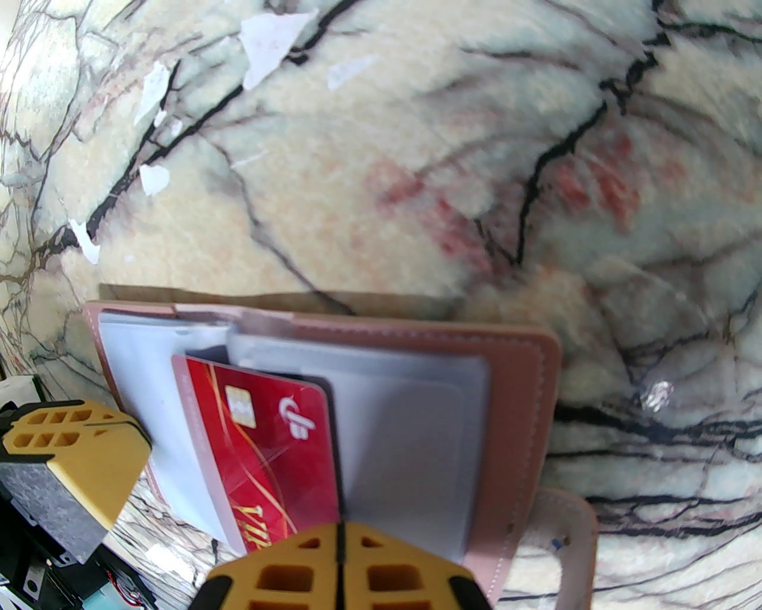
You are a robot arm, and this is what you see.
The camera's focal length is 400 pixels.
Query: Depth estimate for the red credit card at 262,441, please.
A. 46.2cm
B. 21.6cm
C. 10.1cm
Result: C
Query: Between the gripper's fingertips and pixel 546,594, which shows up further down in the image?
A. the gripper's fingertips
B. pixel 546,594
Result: B
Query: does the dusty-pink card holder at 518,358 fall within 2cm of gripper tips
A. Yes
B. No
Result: B
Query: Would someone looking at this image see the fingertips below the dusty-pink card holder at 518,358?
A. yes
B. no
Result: A
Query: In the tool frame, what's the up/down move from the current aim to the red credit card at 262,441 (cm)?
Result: up: 0.7cm
